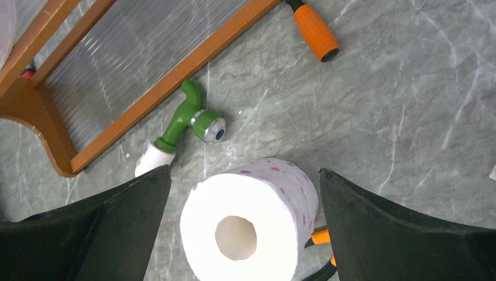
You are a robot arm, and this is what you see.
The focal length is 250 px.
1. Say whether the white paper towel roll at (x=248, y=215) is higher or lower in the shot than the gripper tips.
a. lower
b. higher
a
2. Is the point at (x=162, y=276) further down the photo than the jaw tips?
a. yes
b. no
a
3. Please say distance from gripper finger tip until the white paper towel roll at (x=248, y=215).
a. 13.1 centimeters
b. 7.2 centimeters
b
